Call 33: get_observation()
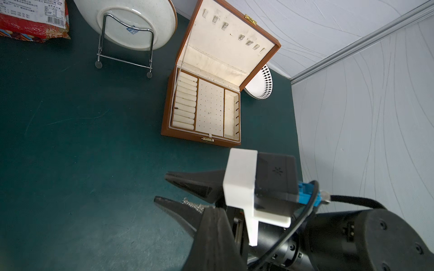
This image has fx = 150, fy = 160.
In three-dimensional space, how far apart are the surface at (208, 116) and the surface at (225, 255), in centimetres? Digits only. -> 37.3
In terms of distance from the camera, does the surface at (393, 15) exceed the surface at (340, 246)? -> yes
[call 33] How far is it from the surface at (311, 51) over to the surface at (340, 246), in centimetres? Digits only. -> 78.3
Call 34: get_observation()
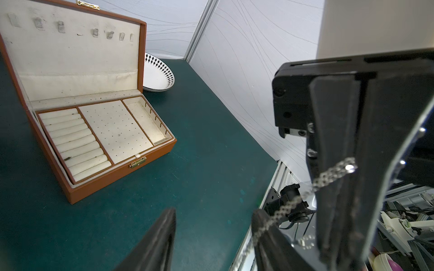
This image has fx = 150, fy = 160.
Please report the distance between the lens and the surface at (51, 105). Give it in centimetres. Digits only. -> 29.5
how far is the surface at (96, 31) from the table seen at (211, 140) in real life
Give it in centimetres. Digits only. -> 41.5
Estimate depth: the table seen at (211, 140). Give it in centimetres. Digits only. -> 57.6
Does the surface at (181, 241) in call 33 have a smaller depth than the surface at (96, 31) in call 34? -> no
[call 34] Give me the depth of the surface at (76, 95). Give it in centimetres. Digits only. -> 33.5
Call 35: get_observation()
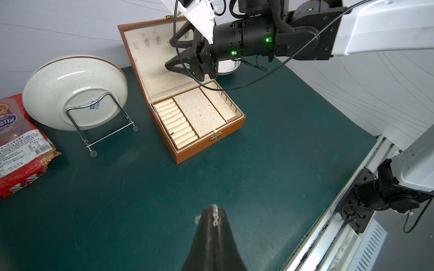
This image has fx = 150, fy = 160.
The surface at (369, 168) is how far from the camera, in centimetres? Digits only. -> 49.5
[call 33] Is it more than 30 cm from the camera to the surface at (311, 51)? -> yes
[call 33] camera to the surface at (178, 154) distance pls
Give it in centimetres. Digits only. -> 41.5
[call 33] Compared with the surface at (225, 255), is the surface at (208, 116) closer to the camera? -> no
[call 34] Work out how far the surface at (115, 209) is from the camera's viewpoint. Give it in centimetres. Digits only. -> 30.4
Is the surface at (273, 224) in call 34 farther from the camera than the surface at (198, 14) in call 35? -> no
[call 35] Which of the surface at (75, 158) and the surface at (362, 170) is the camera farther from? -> surface at (362, 170)
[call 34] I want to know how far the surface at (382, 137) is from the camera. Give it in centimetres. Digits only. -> 6.7
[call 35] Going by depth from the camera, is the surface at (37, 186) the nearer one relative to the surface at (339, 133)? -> yes
